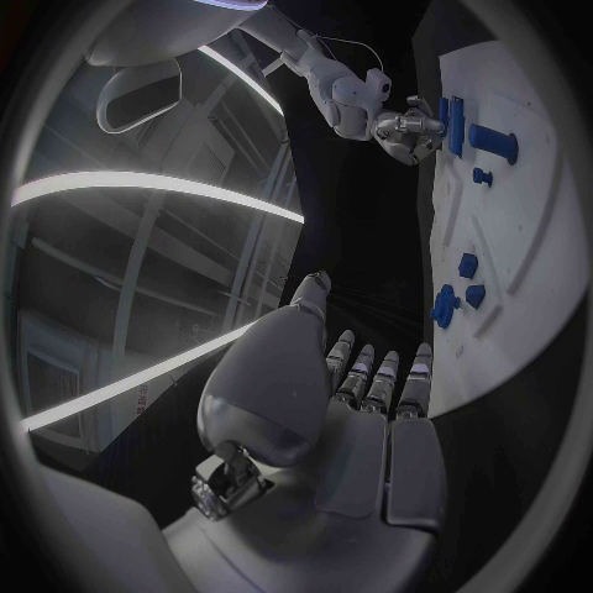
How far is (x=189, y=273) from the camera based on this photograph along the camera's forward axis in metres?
2.112

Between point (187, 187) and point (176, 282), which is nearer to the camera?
point (187, 187)

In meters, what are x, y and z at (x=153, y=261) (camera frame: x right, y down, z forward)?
(-1.804, -0.357, 1.604)

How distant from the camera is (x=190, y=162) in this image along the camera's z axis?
1850mm

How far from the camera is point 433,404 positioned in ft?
0.626

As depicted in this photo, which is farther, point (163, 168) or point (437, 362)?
point (163, 168)

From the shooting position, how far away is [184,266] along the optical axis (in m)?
2.012

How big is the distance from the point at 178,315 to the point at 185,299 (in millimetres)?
223

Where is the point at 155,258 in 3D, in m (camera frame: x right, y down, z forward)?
(-1.791, -0.382, 1.611)

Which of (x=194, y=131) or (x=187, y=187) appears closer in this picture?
(x=187, y=187)

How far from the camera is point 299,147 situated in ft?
4.674

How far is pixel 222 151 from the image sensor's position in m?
2.200

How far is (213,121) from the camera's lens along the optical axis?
1.883 meters

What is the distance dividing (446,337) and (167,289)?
260.4 centimetres

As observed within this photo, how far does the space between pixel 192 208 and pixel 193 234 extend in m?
0.293

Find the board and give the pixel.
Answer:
[533, 247]

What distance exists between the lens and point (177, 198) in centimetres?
167.7

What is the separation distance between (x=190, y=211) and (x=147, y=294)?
1051 mm
